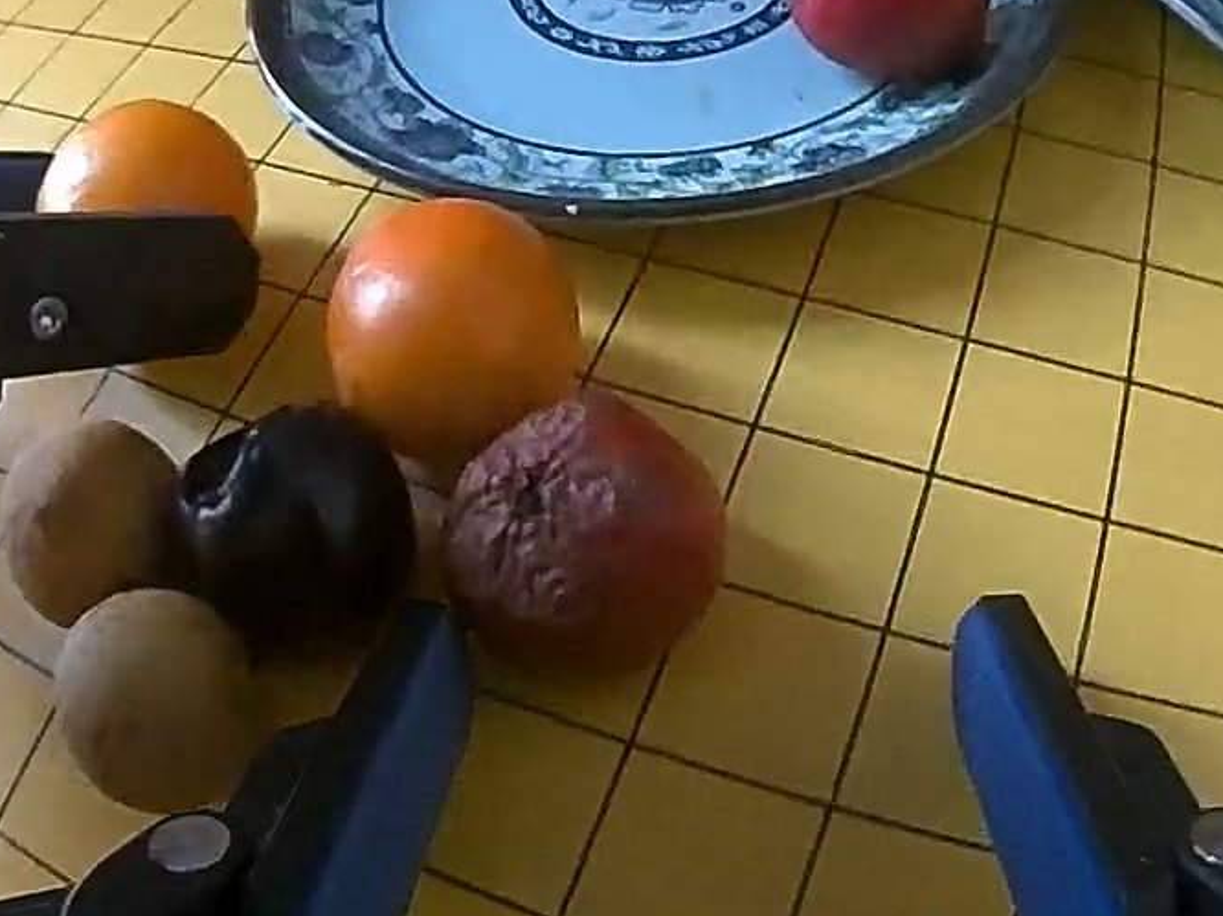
> With columns numbered from the right edge, is the column shift that would bring the dark plum to the centre negative or positive?
Negative.
> Looking from the camera, where would a wedge on the wrinkled red fruit at (584, 533) stop it from drifting sideways into the dark plum, right or left?
Left.
